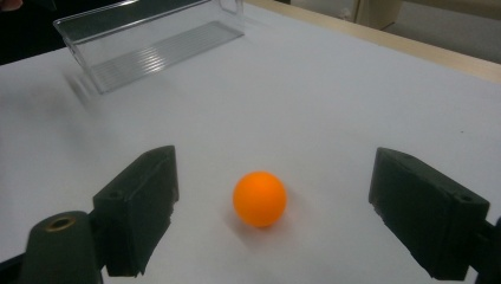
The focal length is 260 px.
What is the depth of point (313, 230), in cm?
19.6
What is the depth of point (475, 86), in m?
0.305
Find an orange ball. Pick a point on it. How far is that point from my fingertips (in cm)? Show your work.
Where the fingertips would meet: at (270, 156), depth ≈ 11.2 cm
Orange ball: at (260, 195), depth ≈ 17.9 cm
Ahead = object depth − fingertip depth = 17.9 − 11.2 = 6.7 cm
Right of the fingertips ≈ -0.2 cm
Down from the fingertips ≈ 3.1 cm
Distance = √(ahead² + right² + down²) = √(6.7² + (-0.2)² + 3.1²) = 7.4 cm
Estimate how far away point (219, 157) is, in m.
0.253
